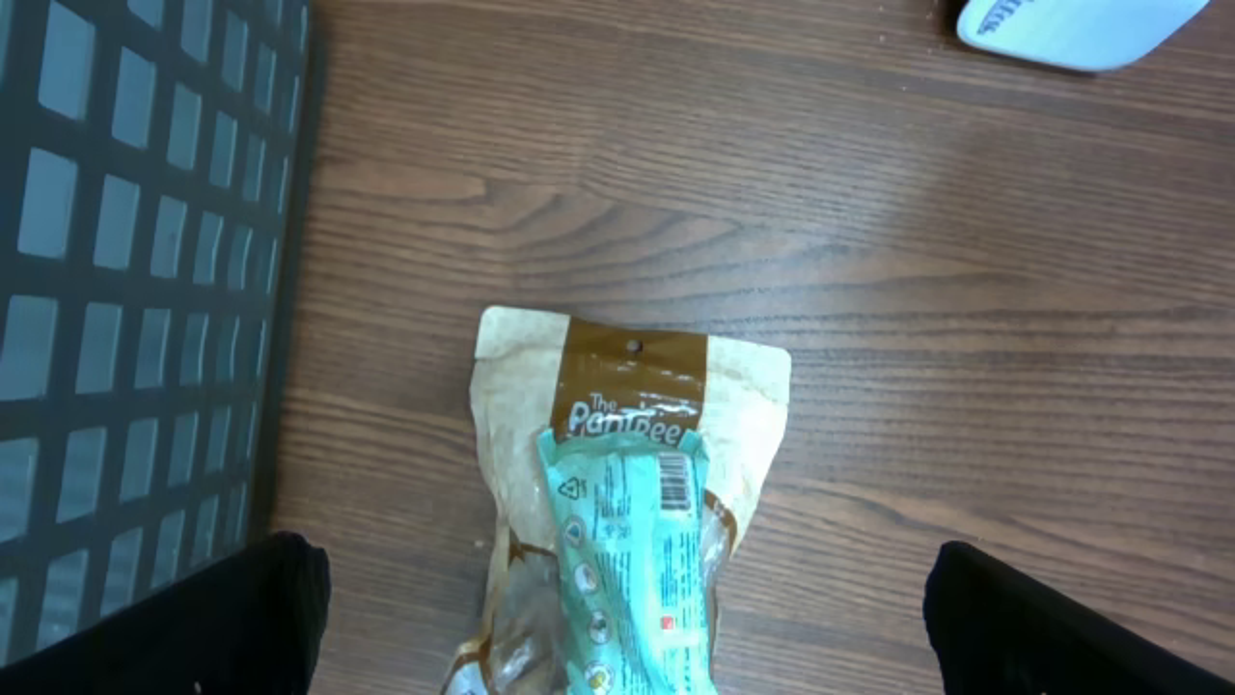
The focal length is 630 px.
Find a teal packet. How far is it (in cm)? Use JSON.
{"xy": [624, 479], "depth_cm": 26.7}
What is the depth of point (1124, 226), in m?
0.312
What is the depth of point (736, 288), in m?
0.316
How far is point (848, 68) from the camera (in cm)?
31.7
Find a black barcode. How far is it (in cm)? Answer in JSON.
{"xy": [676, 462], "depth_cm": 27.6}
